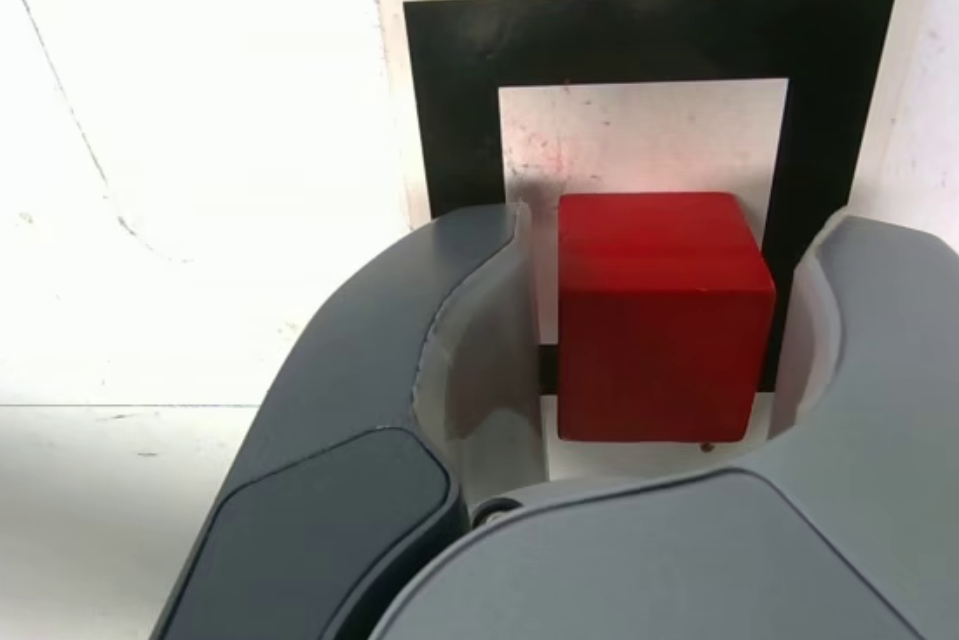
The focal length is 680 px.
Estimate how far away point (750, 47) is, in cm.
13.9
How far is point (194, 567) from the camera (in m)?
0.06
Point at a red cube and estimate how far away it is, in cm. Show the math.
Position in the image: (665, 281)
Opposite edges: (558, 318), (771, 318)
Span in pixels = 771 - 558 = 213 px
Real span ≈ 3.9 cm
Distance from the camera = focal length * real span / span in pixels = 680 * 3.9 / 213 = 12.5 cm
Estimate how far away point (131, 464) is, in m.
0.22
